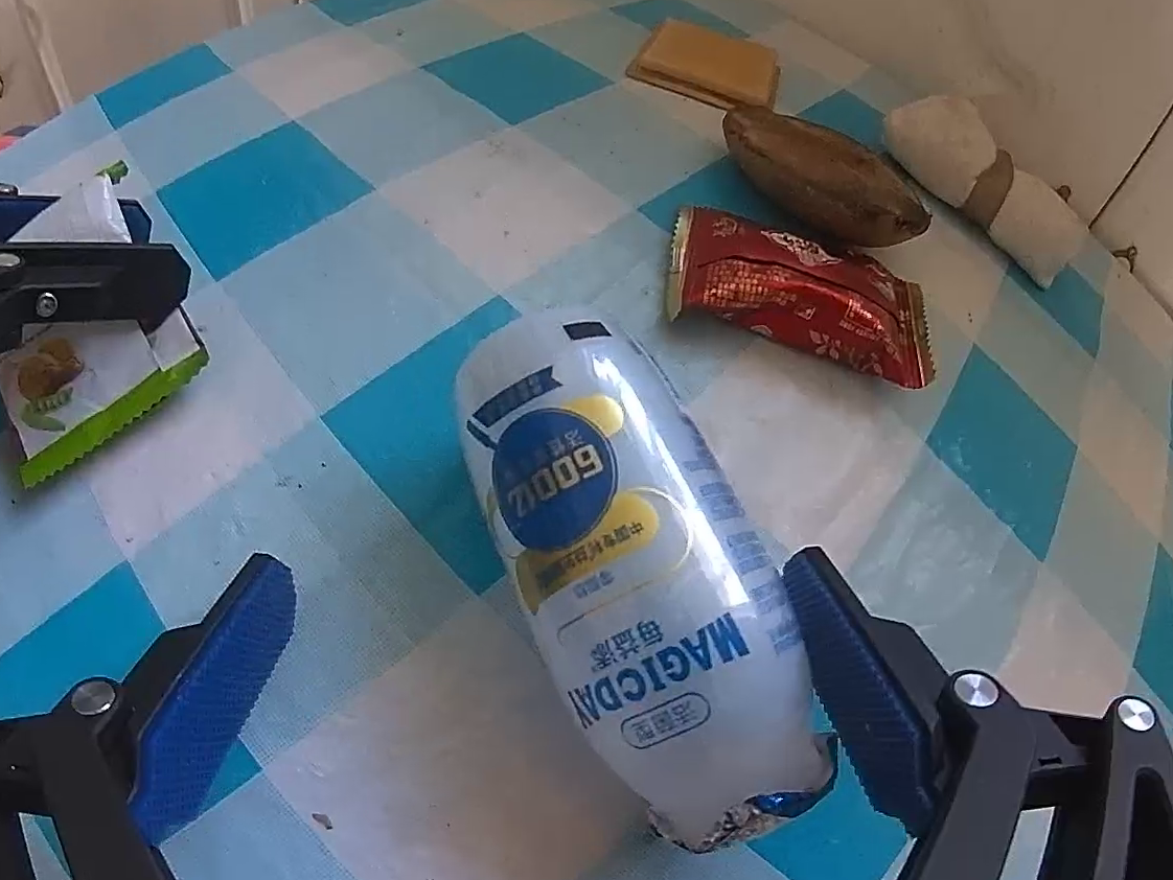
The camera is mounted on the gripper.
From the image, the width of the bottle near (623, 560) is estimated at 0.04 m.
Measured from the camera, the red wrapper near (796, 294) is 0.16 m away.
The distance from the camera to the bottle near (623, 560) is 0.09 m.
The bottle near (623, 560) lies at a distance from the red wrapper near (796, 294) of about 0.10 m.
